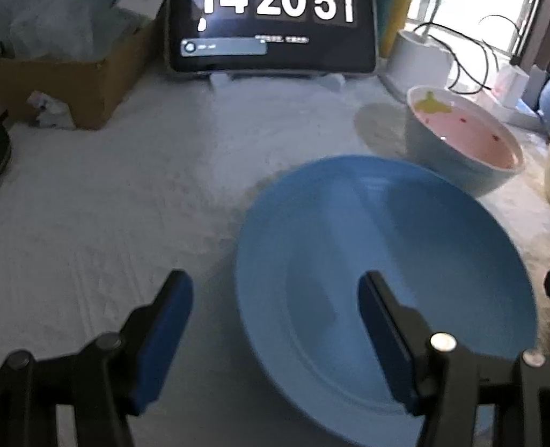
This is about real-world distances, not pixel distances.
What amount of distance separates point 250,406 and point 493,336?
151 mm

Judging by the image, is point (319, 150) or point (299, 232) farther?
point (319, 150)

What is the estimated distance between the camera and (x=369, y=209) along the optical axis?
21.3 cm

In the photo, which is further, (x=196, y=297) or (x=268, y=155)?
(x=268, y=155)

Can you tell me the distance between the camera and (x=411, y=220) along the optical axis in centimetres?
21.3

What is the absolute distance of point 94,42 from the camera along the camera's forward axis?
0.201 meters

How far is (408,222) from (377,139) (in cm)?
11.4

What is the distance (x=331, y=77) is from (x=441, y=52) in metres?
0.157

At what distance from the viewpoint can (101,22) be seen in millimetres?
199

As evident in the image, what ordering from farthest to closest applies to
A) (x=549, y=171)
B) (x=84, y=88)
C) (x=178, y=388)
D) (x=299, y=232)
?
(x=549, y=171)
(x=84, y=88)
(x=299, y=232)
(x=178, y=388)

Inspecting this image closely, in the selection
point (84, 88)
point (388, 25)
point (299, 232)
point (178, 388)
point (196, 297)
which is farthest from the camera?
point (388, 25)

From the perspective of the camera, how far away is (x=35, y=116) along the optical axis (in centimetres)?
23.2

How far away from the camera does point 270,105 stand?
0.301 m

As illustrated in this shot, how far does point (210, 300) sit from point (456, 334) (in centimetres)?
14.5

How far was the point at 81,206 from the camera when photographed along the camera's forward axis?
0.197 metres

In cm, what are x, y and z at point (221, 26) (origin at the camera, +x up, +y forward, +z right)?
(20.0, 29.0, -5.5)

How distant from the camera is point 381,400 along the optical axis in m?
0.141

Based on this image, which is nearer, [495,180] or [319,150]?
[495,180]

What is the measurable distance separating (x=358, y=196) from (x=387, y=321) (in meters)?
0.138

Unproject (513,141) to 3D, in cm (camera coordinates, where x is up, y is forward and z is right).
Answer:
(6.9, 23.6, 22.0)

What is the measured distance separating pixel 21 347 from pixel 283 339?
144 mm

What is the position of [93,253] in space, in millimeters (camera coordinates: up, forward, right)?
(-20, 177, -110)

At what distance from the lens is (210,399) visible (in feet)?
0.454
